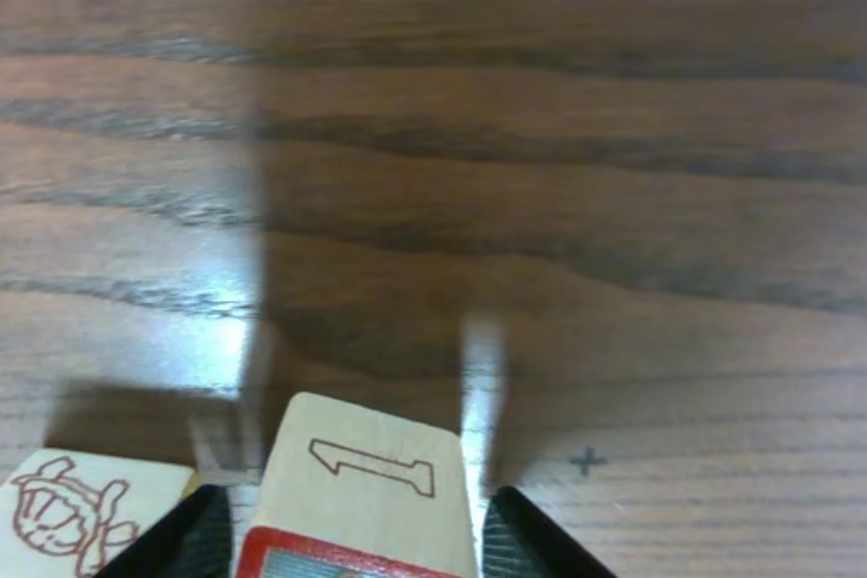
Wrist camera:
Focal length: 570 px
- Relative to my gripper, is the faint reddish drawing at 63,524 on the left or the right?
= left
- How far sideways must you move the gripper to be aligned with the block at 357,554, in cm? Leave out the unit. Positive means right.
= +0.2
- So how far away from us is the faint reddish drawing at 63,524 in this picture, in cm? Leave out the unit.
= 8.8
